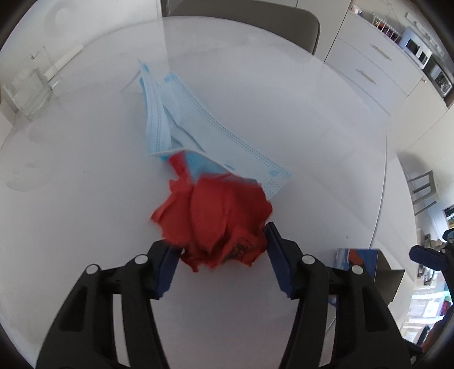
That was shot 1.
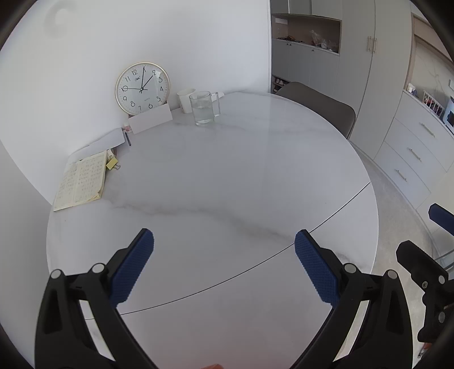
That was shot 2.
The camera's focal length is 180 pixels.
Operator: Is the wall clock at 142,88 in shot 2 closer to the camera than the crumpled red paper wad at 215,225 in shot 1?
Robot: no
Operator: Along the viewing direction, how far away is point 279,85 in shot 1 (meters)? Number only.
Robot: 0.195
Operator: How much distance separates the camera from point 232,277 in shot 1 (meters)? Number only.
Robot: 0.114
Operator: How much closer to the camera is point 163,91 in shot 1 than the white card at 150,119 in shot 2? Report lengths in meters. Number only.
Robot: 0.526
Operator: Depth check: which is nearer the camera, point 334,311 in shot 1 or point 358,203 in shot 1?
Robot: point 334,311 in shot 1
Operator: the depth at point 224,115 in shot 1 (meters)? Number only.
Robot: 0.167
